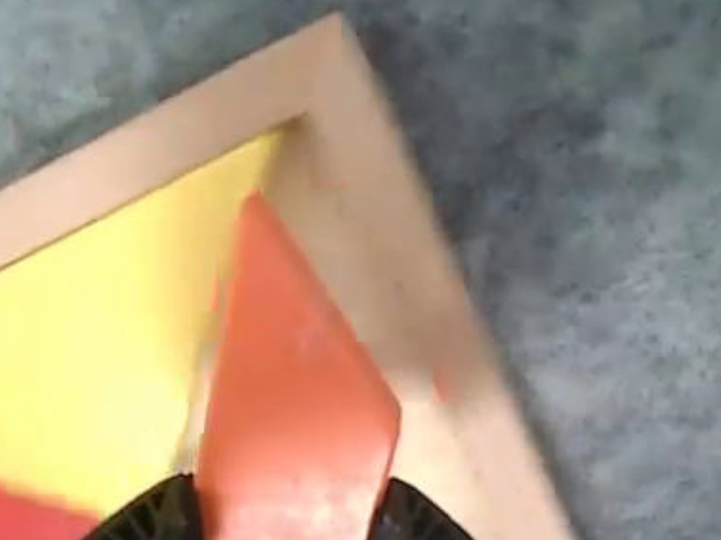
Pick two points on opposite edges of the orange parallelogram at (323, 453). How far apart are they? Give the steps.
Physical size ≈ 2.7 cm
Endpoints: (203, 432), (390, 465)
Size in the image = sqrt((390 - 203)^2 + (465 - 432)^2) = 190 px
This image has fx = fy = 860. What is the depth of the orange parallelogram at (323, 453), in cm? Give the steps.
Distance = focal length * physical size / size in the image = 860 * 2.7 / 190 = 12.2 cm
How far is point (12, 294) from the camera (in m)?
0.144
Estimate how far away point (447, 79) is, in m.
0.133
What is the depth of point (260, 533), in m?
0.124
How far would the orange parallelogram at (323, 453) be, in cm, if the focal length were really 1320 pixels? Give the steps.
Distance = focal length * physical size / size in the image = 1320 * 2.7 / 190 = 18.8 cm
